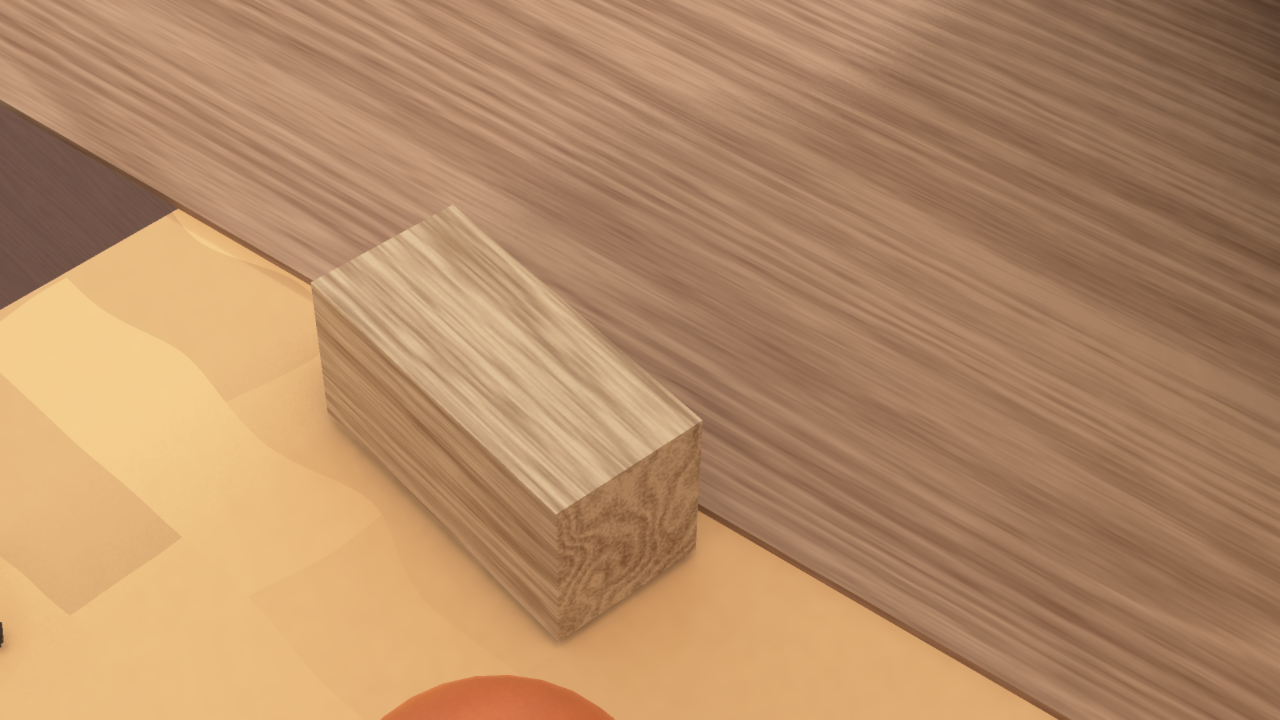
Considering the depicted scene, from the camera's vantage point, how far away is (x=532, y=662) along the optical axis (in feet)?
1.35

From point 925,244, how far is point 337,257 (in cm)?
12.7

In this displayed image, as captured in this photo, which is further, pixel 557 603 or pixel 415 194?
pixel 415 194

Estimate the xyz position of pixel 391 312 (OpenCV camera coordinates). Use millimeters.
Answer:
(-46, -9, 418)

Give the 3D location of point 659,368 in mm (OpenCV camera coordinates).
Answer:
(4, 2, 460)

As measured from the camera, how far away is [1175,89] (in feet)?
1.72

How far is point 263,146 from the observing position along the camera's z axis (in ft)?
1.66

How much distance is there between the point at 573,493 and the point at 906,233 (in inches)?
5.17

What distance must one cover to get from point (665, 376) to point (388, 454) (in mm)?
61

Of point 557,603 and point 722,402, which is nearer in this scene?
point 557,603

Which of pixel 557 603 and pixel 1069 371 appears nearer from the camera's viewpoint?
pixel 557 603

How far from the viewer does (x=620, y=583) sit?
1.364 ft

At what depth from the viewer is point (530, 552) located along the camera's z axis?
40.3 centimetres

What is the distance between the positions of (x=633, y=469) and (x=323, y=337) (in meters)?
0.07

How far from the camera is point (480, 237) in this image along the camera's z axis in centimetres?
43.2

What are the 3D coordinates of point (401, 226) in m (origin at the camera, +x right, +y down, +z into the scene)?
(-0.052, -0.029, 0.488)

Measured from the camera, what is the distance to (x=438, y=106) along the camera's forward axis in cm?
51.5

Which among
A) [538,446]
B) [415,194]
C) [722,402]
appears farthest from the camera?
[415,194]

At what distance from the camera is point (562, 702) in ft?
1.13

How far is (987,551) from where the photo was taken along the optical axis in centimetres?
42.9

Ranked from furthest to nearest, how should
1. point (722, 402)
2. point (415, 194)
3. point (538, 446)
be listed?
point (415, 194)
point (722, 402)
point (538, 446)

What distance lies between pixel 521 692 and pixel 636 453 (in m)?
0.06

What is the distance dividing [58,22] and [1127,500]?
274 mm
